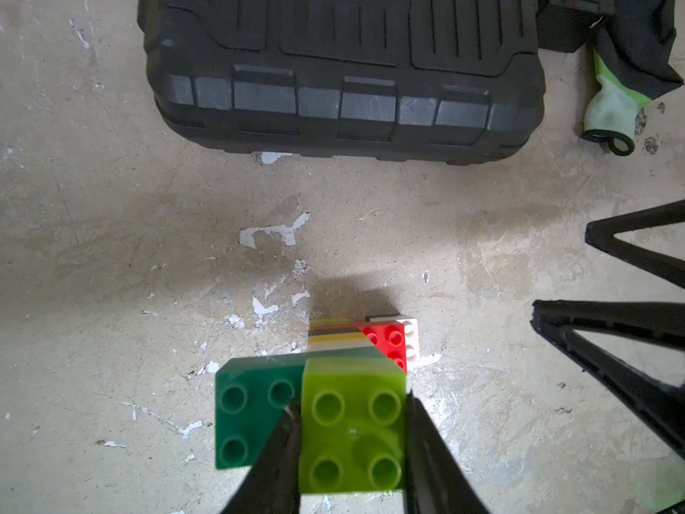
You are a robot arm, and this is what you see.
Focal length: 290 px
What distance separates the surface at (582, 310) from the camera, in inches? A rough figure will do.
~5 inches
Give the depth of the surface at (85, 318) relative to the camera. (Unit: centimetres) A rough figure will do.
~22 centimetres
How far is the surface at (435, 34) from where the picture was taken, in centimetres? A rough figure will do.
~19 centimetres
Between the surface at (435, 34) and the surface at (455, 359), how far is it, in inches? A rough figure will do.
~9 inches
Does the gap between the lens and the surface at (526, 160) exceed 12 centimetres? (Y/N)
Y
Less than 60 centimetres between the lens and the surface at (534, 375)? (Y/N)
Y
